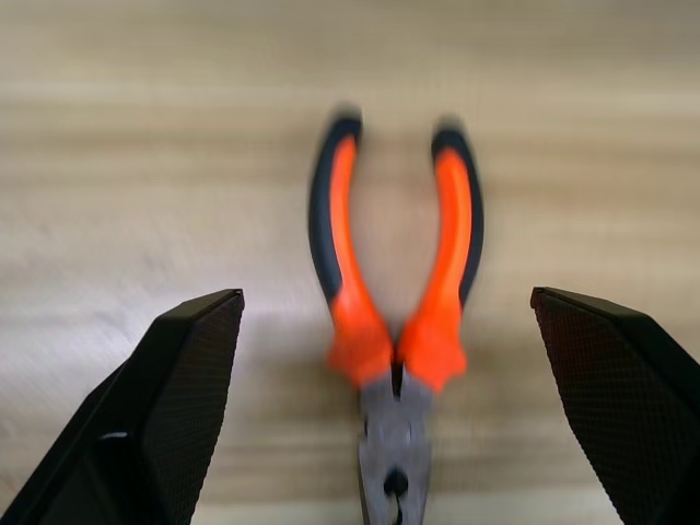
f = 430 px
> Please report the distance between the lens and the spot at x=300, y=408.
about 14.4 cm
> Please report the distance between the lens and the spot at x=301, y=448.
about 14.2 cm
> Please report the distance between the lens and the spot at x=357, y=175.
about 16.4 cm
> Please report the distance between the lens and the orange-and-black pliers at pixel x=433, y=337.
about 13.8 cm
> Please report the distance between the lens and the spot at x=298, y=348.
about 14.8 cm
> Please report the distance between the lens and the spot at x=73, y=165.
about 15.5 cm
